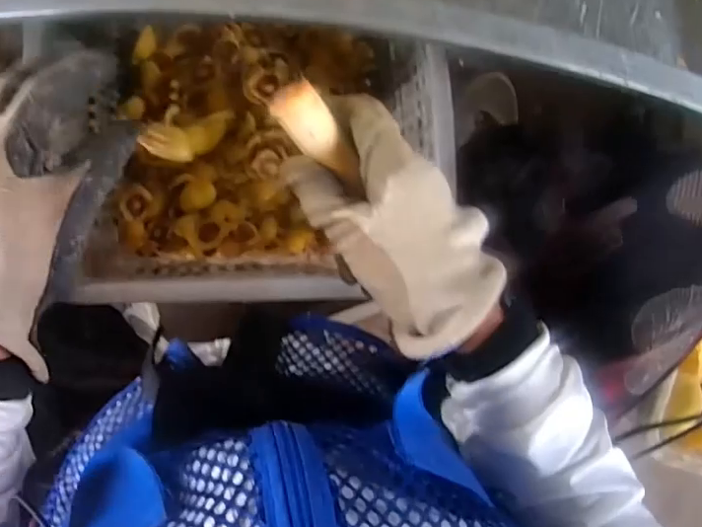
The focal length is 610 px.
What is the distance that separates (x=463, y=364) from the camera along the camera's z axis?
30.4 cm

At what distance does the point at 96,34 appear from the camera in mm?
675

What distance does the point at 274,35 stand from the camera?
0.716 meters

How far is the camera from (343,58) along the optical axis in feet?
2.335

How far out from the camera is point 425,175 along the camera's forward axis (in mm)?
293

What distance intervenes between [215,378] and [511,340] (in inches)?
6.44

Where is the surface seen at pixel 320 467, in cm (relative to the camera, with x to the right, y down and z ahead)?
(-1.0, 7.7, 22.2)

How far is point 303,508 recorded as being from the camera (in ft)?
0.672

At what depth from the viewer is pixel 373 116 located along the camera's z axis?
0.959ft

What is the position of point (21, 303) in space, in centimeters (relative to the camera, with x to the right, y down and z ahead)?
(-15.1, 1.7, 24.9)

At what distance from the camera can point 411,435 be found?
0.254 m

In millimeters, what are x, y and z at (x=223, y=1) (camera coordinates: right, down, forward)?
(-60, -140, 297)

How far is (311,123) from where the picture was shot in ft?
0.941
